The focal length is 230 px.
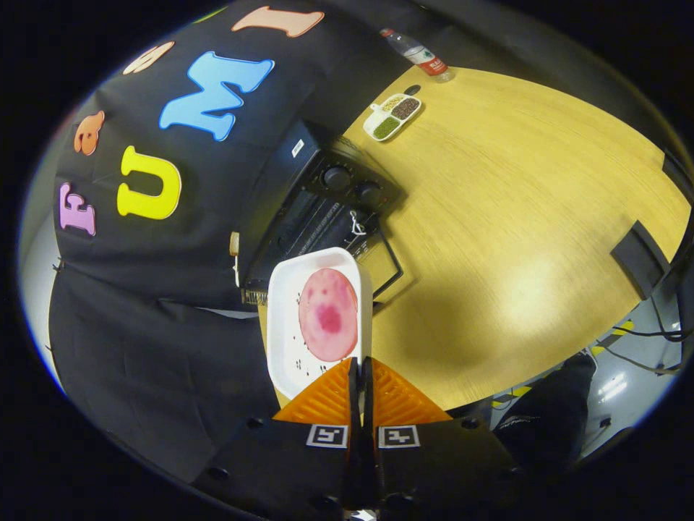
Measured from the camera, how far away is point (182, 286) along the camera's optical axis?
0.868m

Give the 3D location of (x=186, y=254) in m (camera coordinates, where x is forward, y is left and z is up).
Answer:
(0.801, 0.677, 0.032)

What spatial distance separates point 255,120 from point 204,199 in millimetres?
354

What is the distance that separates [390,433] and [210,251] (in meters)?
0.977

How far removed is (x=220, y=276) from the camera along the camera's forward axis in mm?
932

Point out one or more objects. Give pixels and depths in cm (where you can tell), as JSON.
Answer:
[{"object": "table", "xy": [514, 239], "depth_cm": 22.2}, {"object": "open toaster oven", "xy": [322, 210], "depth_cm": 36.9}, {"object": "capped bottle", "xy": [418, 54]}, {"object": "white tray", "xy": [285, 318]}]

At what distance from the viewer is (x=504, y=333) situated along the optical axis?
0.201 metres

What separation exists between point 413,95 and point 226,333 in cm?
116.3

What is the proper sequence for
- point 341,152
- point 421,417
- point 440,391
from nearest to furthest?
point 421,417 → point 440,391 → point 341,152

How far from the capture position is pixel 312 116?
60.2 centimetres

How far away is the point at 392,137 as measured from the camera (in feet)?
1.587

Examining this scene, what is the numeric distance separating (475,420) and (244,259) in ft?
1.525

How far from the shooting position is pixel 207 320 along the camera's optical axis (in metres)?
0.835

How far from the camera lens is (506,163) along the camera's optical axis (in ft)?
0.809

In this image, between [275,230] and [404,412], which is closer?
[404,412]

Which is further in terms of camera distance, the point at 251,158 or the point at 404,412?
the point at 251,158

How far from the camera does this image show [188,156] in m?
0.554

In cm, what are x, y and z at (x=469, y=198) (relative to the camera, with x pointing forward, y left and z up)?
(29.2, -17.4, 10.4)
